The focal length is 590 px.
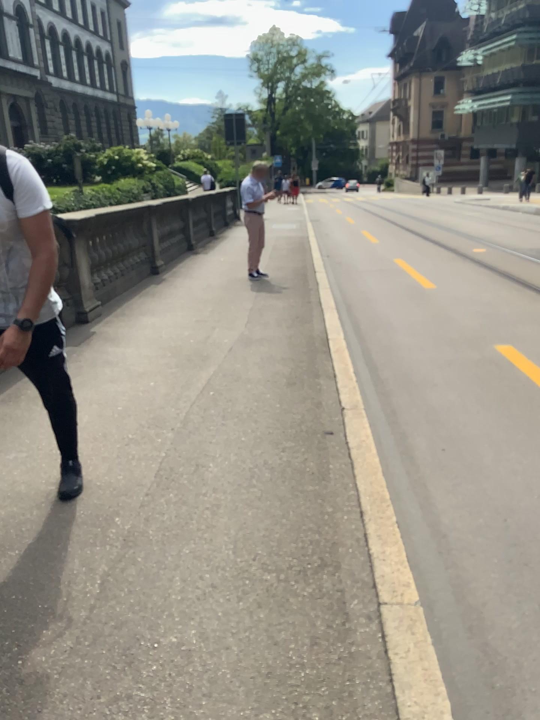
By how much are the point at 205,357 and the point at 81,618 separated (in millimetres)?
2890

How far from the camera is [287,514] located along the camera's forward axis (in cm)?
259

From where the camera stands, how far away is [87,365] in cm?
459

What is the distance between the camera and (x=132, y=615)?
1998 millimetres

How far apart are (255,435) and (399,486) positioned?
0.85 m

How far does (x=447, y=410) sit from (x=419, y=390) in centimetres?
39

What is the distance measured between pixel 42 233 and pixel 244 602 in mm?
1568

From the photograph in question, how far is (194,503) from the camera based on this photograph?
2.68 metres

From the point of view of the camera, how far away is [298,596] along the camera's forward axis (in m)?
2.08

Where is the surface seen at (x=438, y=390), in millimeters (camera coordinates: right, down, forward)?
(1205, 275, 4203)

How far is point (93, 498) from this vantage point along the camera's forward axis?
2721 millimetres

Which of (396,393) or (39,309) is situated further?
(396,393)

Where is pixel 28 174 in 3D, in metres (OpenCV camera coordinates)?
(-0.89, -0.66, 2.20)

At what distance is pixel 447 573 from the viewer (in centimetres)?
233

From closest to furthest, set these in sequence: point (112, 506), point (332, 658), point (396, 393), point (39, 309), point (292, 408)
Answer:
point (332, 658), point (39, 309), point (112, 506), point (292, 408), point (396, 393)

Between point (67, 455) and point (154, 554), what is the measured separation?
0.72 metres

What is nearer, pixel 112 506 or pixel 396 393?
pixel 112 506

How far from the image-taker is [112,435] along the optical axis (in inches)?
132

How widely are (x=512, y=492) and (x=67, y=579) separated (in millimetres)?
2059

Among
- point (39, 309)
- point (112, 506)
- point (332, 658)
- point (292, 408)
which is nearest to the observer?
point (332, 658)

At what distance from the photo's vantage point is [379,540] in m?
2.42

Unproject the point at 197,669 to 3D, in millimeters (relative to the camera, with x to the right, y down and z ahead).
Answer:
(-217, 955, 1785)

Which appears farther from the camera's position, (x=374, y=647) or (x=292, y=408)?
(x=292, y=408)
